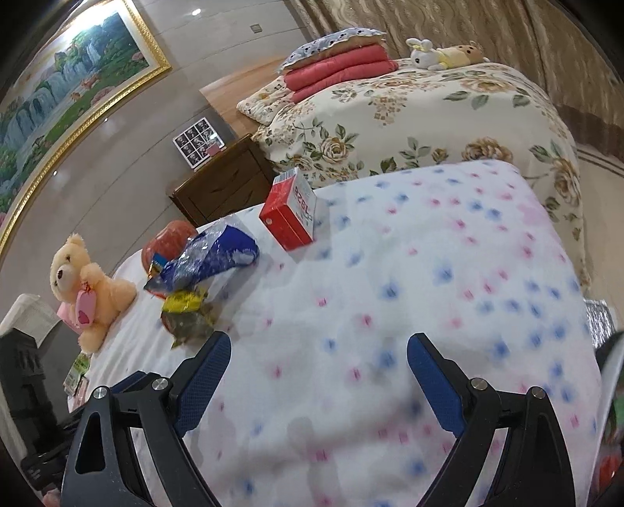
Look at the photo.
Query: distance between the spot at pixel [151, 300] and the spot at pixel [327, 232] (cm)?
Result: 30.1 cm
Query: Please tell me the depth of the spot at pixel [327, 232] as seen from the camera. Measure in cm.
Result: 22.7 cm
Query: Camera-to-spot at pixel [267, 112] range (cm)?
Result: 119.5 cm
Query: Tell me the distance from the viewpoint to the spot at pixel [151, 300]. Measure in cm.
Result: 31.6 cm
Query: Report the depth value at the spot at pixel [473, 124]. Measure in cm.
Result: 47.6 cm
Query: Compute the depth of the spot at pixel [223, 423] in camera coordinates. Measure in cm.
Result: 13.7 cm
